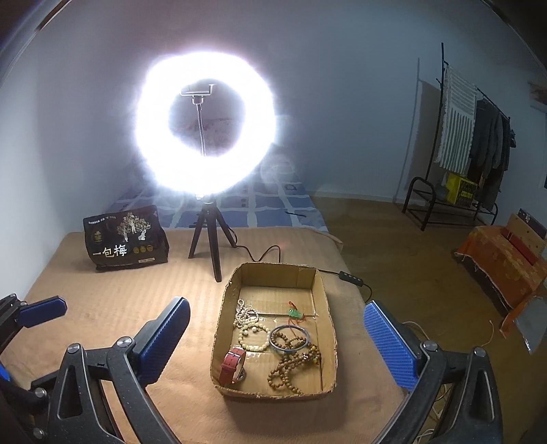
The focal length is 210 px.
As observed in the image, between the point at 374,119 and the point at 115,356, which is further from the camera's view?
the point at 374,119

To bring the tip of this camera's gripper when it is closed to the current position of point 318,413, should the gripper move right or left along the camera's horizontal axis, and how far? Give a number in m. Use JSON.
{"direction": "right", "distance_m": 0.066}

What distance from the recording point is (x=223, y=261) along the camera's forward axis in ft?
1.752

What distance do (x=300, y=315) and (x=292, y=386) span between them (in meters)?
0.148

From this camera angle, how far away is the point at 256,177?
116.3 centimetres

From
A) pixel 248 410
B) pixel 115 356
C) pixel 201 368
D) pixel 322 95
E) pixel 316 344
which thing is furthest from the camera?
pixel 322 95

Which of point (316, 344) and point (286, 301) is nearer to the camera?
point (316, 344)

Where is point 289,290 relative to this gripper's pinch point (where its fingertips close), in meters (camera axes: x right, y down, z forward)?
(0.030, 0.079, 0.322)

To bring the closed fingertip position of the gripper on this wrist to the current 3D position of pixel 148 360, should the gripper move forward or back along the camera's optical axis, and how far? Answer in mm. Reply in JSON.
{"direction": "back", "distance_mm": 66}

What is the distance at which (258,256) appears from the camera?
555 millimetres

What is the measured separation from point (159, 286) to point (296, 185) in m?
0.859

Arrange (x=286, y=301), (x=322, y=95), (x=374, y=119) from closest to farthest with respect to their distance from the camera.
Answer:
(x=286, y=301), (x=322, y=95), (x=374, y=119)

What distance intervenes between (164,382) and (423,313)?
1.033 metres

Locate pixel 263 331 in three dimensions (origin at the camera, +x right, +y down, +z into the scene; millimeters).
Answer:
(-22, 173, 359)

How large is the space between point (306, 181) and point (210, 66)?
61.64 inches

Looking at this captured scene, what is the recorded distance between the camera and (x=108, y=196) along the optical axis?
31.99 inches

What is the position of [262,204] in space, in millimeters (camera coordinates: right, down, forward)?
(-54, -137, 864)

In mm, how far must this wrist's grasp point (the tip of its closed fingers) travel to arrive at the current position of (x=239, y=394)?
203

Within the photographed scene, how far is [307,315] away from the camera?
39.3 centimetres

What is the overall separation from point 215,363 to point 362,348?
267 millimetres

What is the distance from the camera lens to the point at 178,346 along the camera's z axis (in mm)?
315

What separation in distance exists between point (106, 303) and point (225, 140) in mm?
1003

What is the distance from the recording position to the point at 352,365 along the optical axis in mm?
305

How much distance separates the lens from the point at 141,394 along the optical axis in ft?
0.138

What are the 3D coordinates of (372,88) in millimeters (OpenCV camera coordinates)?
(824, -1255, 1304)

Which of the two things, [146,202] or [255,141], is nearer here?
[255,141]

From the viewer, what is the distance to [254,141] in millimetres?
349
